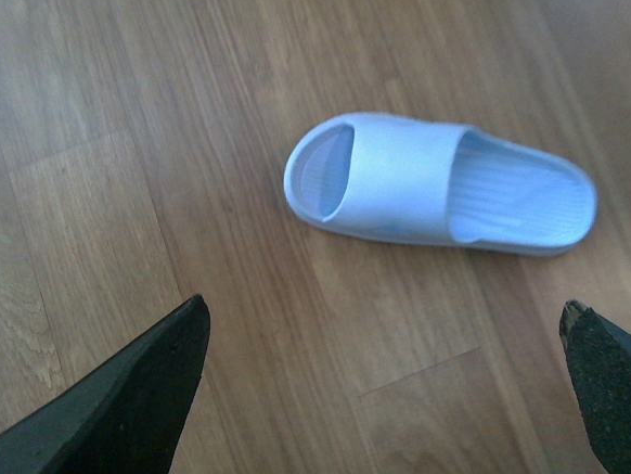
the pale blue slide sandal seen at 375,176 fingertip range: 8 in
